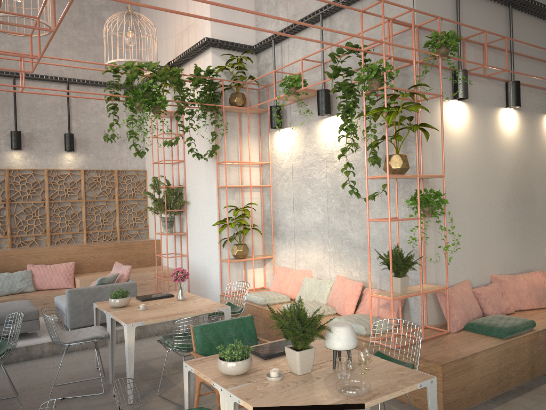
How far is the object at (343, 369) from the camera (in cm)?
318.0
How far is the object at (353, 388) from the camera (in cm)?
293.9
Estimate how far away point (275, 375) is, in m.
3.165
